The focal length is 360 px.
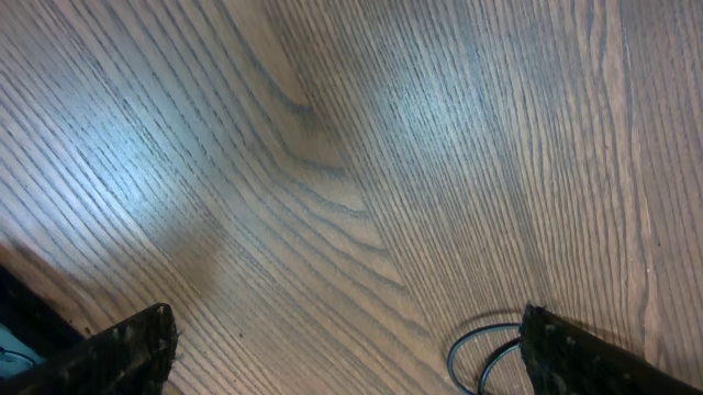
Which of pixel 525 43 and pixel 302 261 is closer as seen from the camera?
pixel 525 43

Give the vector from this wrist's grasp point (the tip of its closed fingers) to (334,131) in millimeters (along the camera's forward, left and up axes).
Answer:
(97, 9, 70)

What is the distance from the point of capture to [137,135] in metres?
0.18

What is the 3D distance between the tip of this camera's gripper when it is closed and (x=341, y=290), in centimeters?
14.3

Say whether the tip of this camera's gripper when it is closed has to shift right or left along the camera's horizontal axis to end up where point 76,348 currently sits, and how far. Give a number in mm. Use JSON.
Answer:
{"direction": "left", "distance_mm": 51}

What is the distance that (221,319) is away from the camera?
23.7 centimetres

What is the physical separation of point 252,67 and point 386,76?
0.07 m

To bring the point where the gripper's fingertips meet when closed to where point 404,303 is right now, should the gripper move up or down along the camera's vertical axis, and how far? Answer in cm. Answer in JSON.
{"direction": "down", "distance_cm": 3.8}

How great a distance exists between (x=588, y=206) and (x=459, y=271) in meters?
0.09

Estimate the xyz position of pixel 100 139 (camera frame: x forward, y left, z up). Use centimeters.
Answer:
(18.4, 13.1, 3.0)

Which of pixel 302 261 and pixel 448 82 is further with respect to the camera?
pixel 302 261

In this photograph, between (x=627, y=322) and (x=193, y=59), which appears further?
(x=627, y=322)

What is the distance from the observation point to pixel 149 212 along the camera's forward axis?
202mm

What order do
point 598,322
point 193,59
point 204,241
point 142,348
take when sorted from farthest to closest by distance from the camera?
point 598,322 → point 204,241 → point 193,59 → point 142,348

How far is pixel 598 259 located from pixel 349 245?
172 mm

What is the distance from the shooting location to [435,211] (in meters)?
0.22

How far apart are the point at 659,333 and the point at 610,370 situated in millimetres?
298

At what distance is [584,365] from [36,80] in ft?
0.79

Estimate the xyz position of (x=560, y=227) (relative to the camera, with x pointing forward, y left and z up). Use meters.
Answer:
(0.230, -0.135, -0.019)

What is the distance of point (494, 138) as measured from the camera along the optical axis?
0.660 feet

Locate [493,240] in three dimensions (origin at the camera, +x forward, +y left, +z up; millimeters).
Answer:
(229, -91, -27)

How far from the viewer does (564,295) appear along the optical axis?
0.833 feet

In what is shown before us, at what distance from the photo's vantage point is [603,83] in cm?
19.4

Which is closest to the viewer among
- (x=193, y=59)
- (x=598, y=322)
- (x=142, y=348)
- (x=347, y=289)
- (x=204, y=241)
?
(x=142, y=348)

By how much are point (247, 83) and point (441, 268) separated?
0.16 meters

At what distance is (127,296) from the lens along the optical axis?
22.4 cm

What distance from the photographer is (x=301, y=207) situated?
0.685ft
